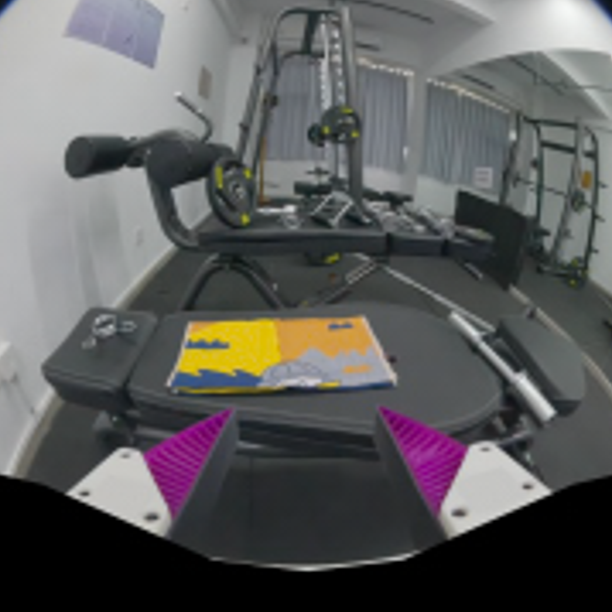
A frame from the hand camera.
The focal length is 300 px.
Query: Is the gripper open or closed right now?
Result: It's open.
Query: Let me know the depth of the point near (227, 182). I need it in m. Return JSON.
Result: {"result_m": 0.91}
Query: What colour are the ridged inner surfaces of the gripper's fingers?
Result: Purple or magenta.
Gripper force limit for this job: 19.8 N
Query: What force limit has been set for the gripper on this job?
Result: 19.8 N
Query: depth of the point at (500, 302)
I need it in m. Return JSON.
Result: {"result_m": 2.04}
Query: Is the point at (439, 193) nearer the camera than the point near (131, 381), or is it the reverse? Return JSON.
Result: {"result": "point near (131, 381)"}
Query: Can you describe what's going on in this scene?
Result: This is a gym room with weight equipment, padded benches and curtained windows at the back. In front of the gripper, a flat, colourful illustrated item lies on a black padded bench. A mirror on the right reflects part of the room.
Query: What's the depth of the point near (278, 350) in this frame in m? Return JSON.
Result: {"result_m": 0.52}
